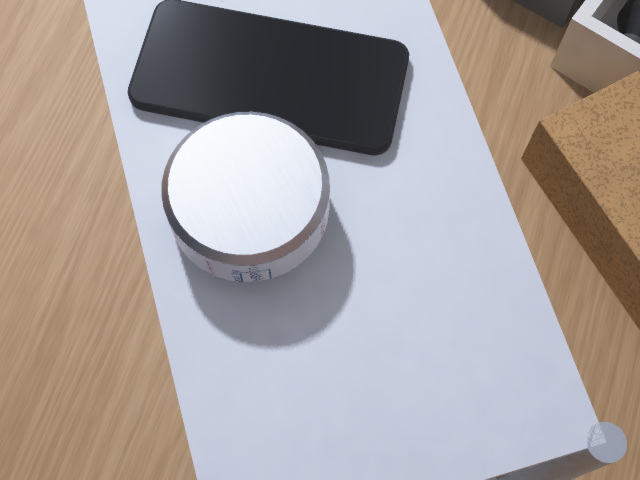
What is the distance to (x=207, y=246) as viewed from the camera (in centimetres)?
43.4

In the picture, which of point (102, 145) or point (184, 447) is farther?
point (102, 145)

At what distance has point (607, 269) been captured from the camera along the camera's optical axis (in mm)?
741

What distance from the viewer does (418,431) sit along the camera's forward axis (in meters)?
0.438

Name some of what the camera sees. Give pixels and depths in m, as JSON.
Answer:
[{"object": "can", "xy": [246, 196], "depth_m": 0.444}]

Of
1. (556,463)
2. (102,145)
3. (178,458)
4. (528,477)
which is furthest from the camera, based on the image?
(102,145)

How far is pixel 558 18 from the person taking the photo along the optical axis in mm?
836

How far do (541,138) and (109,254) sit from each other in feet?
1.234

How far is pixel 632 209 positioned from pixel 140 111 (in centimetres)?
40.3

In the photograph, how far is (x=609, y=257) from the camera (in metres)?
0.728

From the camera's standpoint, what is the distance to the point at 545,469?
1.691 feet

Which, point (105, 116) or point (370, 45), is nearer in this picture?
point (370, 45)

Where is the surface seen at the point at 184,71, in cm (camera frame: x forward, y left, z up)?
(50.0, 7.6, 9.4)

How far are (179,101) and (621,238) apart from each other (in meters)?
0.380

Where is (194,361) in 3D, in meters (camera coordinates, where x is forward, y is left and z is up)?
(0.449, 0.063, -0.061)

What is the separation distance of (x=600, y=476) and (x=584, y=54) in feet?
1.179

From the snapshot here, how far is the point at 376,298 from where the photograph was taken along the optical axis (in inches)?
18.19

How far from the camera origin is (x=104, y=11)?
1.720 ft
